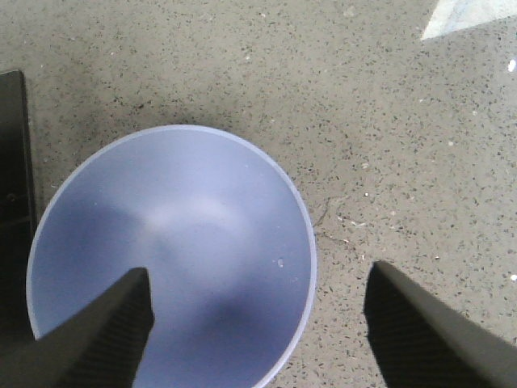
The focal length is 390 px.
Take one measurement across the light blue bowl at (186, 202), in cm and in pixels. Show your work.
Real size ≈ 15.5 cm
Opposite edges: (30, 256), (316, 256)
Size in the image = 316 - 30 = 286 px
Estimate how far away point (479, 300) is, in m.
0.257
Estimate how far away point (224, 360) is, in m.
0.221
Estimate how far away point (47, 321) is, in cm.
21.0
